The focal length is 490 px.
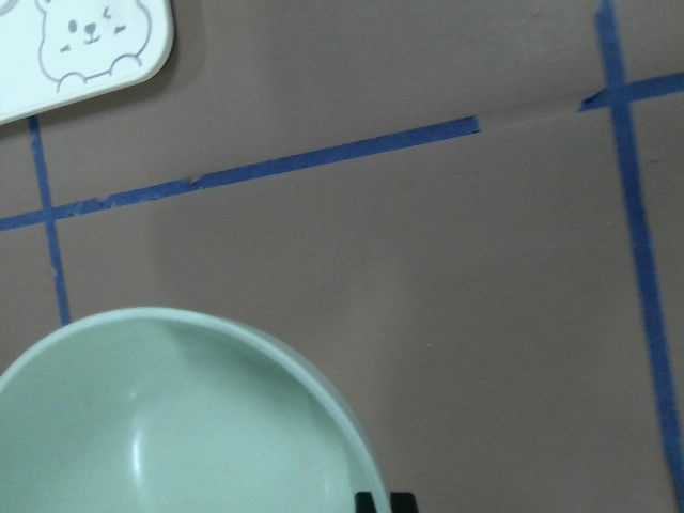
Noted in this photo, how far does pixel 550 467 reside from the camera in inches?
11.16

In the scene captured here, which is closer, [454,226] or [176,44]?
[454,226]

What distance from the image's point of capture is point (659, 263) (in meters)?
0.260

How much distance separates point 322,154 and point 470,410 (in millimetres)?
181

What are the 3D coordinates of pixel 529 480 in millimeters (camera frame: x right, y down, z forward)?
(108, 131, 287)

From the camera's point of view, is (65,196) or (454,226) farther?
(65,196)

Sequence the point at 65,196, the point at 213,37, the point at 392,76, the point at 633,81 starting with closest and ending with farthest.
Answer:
the point at 633,81 → the point at 392,76 → the point at 213,37 → the point at 65,196

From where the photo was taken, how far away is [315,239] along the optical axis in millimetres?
318

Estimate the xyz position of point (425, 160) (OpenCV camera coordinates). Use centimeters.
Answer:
(4.9, -5.6, 29.4)

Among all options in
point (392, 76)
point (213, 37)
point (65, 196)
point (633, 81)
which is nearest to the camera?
point (633, 81)

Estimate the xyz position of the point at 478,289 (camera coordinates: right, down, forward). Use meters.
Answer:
(0.079, 0.020, 0.289)

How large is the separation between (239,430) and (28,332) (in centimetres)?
29.8

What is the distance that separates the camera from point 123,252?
1.191ft

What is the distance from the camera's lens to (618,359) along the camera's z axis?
10.60 inches

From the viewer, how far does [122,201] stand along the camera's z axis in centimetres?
36.1

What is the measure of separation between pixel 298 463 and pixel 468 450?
0.495 ft

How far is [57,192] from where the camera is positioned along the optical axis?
37.8cm

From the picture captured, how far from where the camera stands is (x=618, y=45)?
0.260 m

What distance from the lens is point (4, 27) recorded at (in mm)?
382

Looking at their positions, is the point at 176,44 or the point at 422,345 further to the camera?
the point at 176,44

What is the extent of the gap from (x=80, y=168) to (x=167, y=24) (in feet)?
0.412

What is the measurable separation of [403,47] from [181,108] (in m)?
0.157

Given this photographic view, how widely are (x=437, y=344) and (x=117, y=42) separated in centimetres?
30.4
